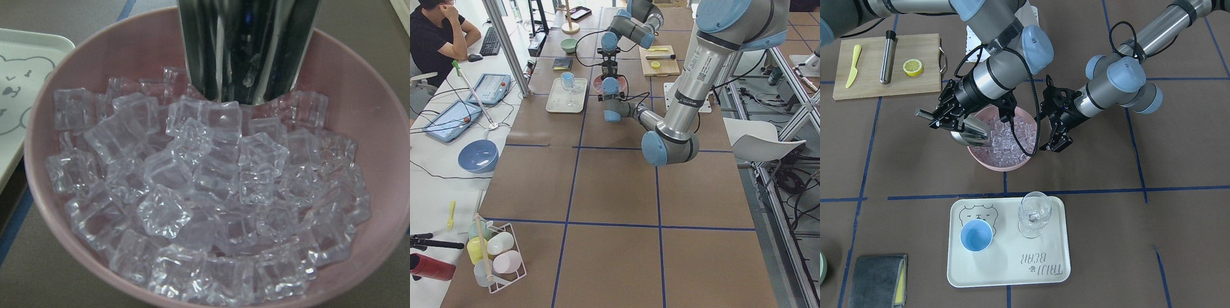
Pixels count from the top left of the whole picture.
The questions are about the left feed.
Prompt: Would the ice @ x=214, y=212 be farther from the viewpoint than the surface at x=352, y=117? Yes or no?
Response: no

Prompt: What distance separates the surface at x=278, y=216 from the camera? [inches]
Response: around 7.1 in

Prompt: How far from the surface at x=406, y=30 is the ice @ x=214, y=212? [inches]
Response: around 14.8 in

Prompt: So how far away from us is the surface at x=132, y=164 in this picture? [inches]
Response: around 6.9 in

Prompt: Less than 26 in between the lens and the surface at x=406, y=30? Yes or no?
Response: yes

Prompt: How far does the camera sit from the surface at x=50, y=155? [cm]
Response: around 15.9 cm

